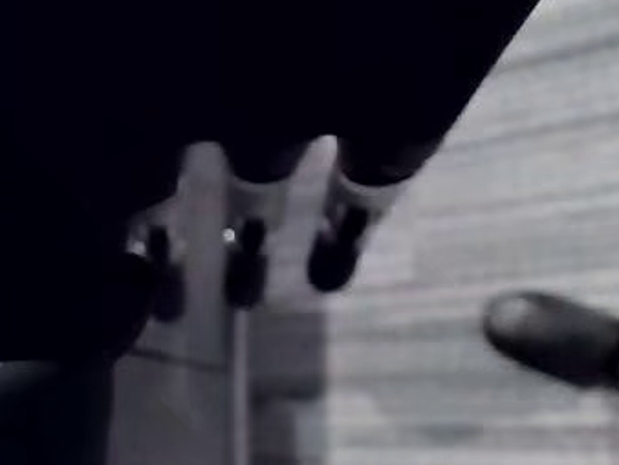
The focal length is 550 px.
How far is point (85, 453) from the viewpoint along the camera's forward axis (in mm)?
65

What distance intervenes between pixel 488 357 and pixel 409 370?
7.2 cm

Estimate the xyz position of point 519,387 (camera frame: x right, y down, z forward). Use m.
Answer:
(0.192, 0.145, 0.540)

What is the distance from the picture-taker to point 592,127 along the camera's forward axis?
1.903 feet

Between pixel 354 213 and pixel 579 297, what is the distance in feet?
1.506

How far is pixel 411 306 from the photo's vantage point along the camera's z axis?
1.906 feet

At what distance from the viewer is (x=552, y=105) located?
1.933 feet

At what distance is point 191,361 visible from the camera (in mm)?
375

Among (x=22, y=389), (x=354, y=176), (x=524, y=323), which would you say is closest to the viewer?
(x=22, y=389)

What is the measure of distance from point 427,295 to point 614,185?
18.0 centimetres

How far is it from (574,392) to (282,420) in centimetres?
27.6

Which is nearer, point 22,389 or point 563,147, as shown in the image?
point 22,389

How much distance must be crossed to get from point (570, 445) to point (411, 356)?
6.12 inches

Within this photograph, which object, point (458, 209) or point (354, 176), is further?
point (458, 209)

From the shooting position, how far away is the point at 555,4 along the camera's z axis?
602 mm

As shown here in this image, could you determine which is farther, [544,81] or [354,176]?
[544,81]

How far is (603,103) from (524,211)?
0.113 m

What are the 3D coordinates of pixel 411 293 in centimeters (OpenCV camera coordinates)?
(10.0, 6.3, 58.3)

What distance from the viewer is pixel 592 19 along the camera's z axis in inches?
23.36

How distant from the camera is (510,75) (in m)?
0.600

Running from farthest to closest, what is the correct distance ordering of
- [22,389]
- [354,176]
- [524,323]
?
[524,323], [354,176], [22,389]

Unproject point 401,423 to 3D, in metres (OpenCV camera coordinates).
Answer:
(0.094, 0.193, 0.560)

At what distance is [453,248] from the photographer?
0.582 metres
